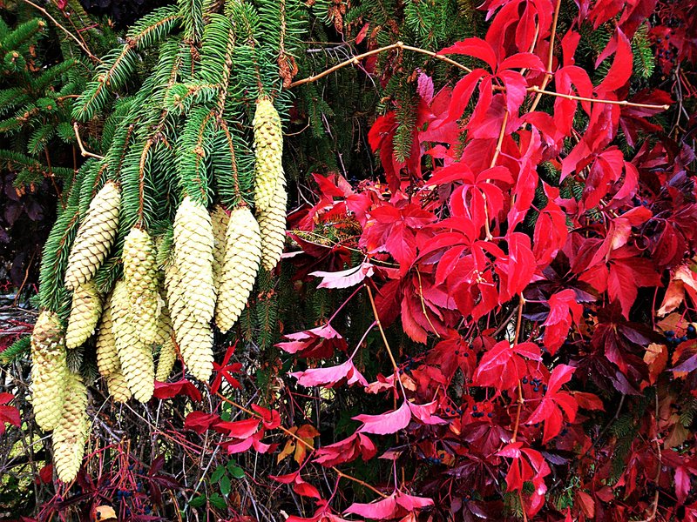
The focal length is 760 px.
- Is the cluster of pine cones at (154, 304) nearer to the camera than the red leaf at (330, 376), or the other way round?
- For the red leaf at (330, 376) versus the cluster of pine cones at (154, 304), closer to the camera is the cluster of pine cones.
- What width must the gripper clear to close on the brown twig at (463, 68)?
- From the image, the width of the brown twig at (463, 68) is estimated at 3 millimetres.
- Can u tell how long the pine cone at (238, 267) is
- A ruler laid along the pine cone at (238, 267) would read about 110 millimetres.
